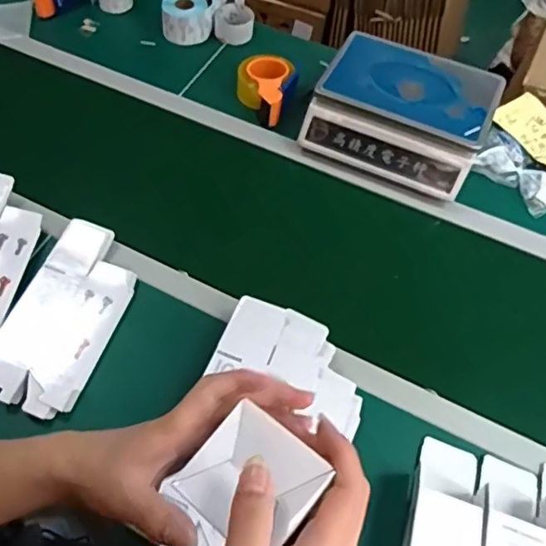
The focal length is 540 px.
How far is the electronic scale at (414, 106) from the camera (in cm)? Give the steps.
Edge pixels: (315, 83), (484, 142)
Real size: about 31.1 cm
Size in the image = sqrt((484 - 315)^2 + (142 - 83)^2) = 179 px
Depth = focal length * real size / size in the image = 540 * 31.1 / 179 = 93.8 cm
